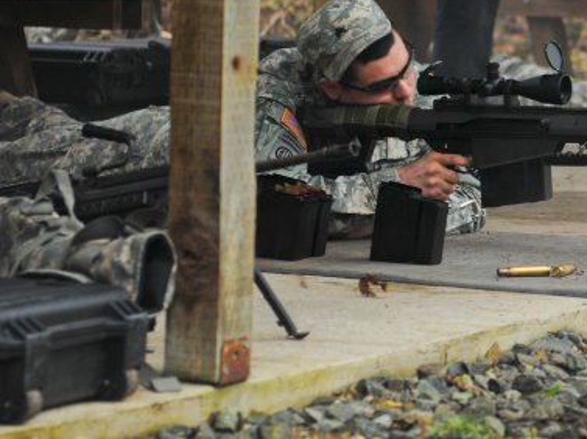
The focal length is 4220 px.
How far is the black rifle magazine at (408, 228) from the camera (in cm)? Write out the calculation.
Edges: (403, 184), (403, 264)
Real size ≈ 24.4 cm
Apparent size = 264 - 184 = 80 px
Depth = focal length * real size / apparent size = 4220 * 24.4 / 80 = 1287.1 cm
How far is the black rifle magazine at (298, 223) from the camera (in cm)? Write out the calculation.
Edges: (290, 178), (290, 260)
Real size ≈ 25.4 cm
Apparent size = 260 - 178 = 82 px
Depth = focal length * real size / apparent size = 4220 * 25.4 / 82 = 1307.2 cm
